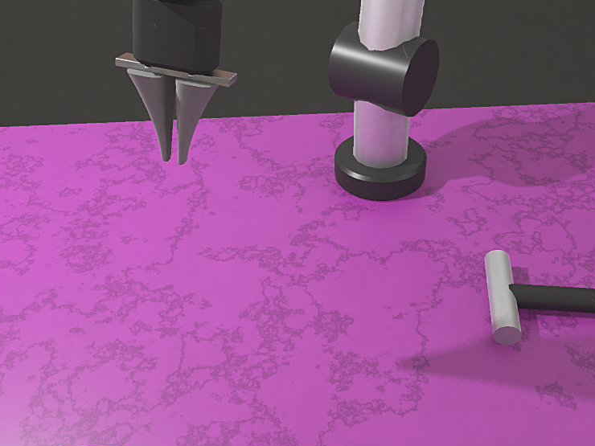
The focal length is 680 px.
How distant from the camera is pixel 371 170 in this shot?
83.7 cm

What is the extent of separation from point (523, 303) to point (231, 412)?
30.8cm

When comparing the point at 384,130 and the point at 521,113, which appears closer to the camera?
the point at 384,130

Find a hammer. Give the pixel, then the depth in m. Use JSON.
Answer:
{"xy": [537, 298], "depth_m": 0.678}

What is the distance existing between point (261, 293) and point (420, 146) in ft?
0.984

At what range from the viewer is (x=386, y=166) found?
0.840 metres

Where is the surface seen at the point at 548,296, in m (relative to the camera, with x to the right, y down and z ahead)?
(0.251, 0.073, 0.677)

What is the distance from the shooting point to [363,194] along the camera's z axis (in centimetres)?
84.2

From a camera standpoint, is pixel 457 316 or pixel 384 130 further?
pixel 384 130

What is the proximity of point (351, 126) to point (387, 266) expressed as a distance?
11.79 inches

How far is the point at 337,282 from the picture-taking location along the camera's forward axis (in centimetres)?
73.8

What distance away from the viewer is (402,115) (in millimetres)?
777

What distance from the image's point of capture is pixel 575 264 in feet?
2.438

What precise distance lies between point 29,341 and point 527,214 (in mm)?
578

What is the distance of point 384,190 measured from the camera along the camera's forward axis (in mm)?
831

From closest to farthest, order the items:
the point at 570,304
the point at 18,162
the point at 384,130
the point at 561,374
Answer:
the point at 561,374, the point at 570,304, the point at 384,130, the point at 18,162

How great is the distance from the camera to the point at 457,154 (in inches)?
36.16

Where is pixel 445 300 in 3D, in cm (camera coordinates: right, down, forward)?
(15.5, 8.2, 70.9)
